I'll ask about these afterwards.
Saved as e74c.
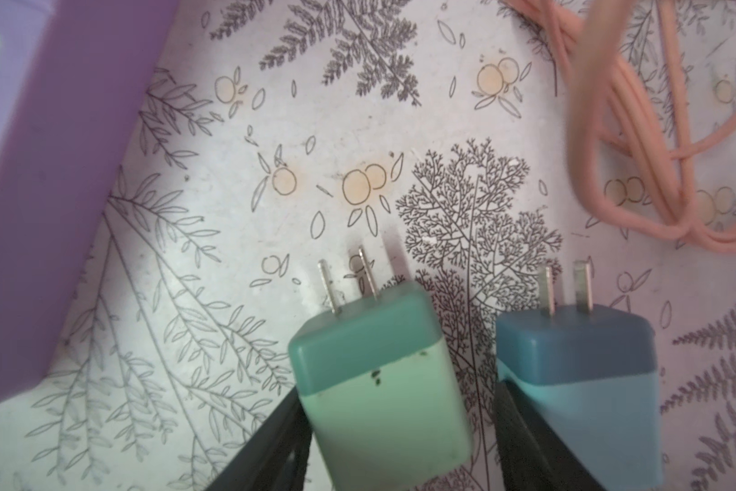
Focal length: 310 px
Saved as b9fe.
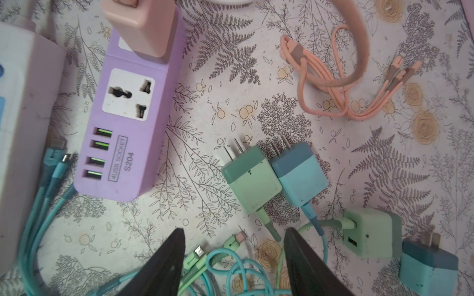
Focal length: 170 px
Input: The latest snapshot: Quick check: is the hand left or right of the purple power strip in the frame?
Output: right
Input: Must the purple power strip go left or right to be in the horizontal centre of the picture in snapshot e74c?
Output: right
